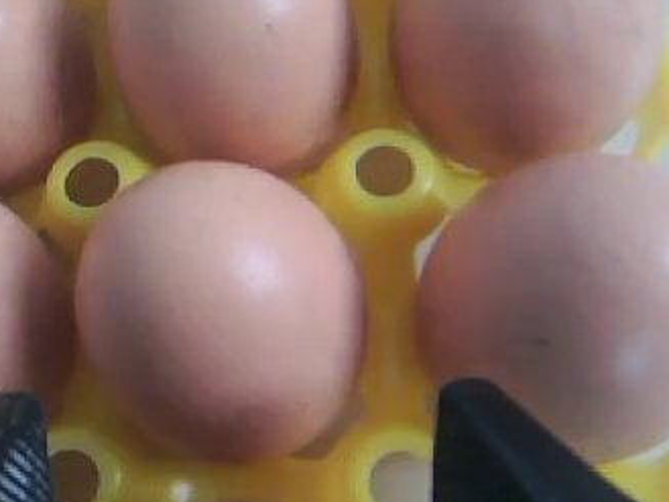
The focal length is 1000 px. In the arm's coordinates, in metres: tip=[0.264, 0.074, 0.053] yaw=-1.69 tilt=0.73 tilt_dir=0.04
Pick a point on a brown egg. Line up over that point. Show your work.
Brown egg: pixel (584, 287)
Going straight down, the gripper lands at: (256, 476)
Gap right in the image ≈ 0.042 m
Gap up in the image ≈ 0.020 m
Image right, in the arm's axes = (cos(yaw), sin(yaw)) = (cos(-1.69), sin(-1.69)) = (-0.119, -0.993)
Image up, in the arm's axes = (-sin(yaw), cos(yaw)) = (0.993, -0.119)
Move = gap right * image right + gap up * image up = 0.042 * (-0.119, -0.993) + 0.020 * (0.993, -0.119) = (0.015, -0.044) m
New position = tip + move = (0.264, 0.074) + (0.015, -0.044) = (0.279, 0.030) m
Length of the move = sqrt(0.015^2 + (-0.044)^2) = 0.046 m
Lined up before moving (within 0.02 m)? 0.046 >= 0.02, so no
